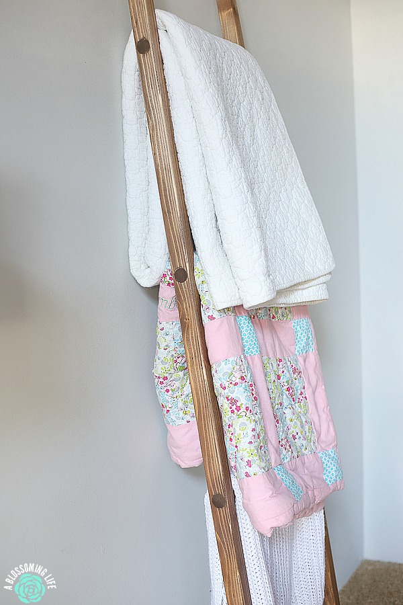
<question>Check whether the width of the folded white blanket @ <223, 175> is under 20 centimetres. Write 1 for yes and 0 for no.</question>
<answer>0</answer>
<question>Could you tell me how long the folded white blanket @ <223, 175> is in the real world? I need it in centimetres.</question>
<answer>58</answer>
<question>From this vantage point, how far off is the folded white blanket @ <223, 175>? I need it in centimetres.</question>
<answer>174</answer>
